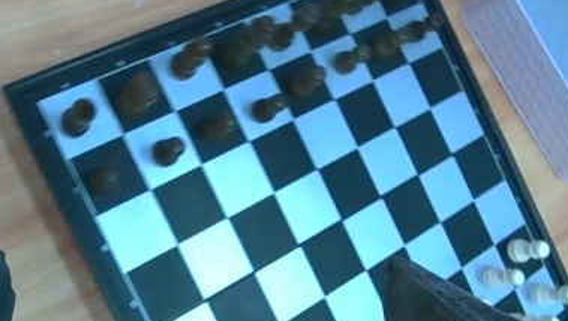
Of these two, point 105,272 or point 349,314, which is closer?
point 105,272

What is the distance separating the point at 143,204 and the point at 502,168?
275 mm

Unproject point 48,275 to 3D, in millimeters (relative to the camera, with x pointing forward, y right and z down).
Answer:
(351, -133, 65)

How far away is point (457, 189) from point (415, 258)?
63 millimetres

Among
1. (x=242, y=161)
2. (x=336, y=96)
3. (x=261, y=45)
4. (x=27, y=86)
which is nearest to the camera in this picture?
(x=27, y=86)

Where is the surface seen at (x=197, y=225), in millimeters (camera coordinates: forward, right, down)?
(377, -52, 39)

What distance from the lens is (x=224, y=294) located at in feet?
1.238

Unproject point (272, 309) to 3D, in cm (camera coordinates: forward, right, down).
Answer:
(39.0, -0.8, 9.0)

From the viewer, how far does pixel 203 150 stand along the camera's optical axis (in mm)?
388

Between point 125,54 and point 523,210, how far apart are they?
0.313m

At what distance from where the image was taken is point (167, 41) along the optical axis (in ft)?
1.280

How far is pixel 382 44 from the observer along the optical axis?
451 millimetres

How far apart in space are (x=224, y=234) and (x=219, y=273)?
0.023m

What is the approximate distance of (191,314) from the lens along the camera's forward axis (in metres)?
0.366

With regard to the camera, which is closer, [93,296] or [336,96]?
[93,296]

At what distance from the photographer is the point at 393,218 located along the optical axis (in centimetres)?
44.4

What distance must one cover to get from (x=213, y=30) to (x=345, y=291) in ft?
0.605

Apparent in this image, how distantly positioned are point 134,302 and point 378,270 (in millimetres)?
164

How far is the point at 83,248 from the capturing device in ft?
1.129

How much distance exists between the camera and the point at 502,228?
488 mm

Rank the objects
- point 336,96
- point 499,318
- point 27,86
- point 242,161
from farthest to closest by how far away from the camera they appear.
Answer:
point 336,96 → point 242,161 → point 27,86 → point 499,318

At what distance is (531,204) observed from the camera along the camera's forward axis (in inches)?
19.84

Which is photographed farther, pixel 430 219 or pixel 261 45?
pixel 430 219
